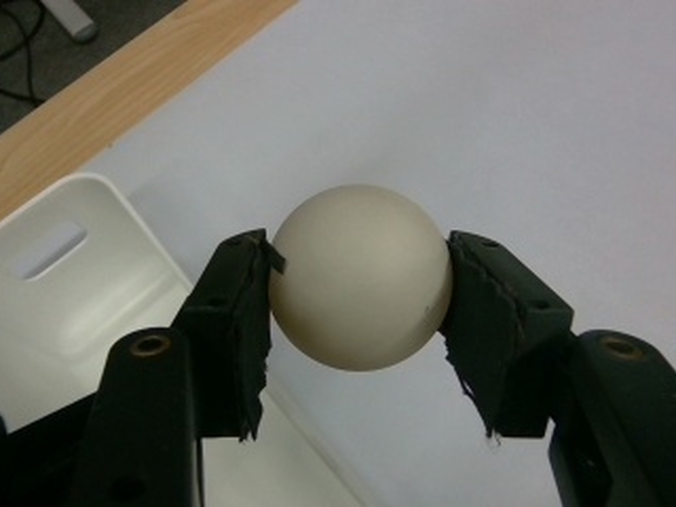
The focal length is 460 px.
Query: please estimate depth for the bin at (47, 307)
(Unit: inches) Tell me briefly.
Result: The depth of the bin at (47, 307) is 9.8 inches.
Query: From the camera, how far is the spot at (495, 480) in inches? Tell me briefly.
Result: The depth of the spot at (495, 480) is 9.4 inches.
Query: what is distance of the spot at (651, 53) to the camera
(Unit: inches) Tell me briefly.
Result: From the viewpoint of this photo, the spot at (651, 53) is 13.1 inches away.
Query: Please give distance of the bin at (47, 307) from the spot at (457, 195). (Unit: inches) Tell me briefly.
Result: The distance separating the bin at (47, 307) and the spot at (457, 195) is roughly 10.1 inches.
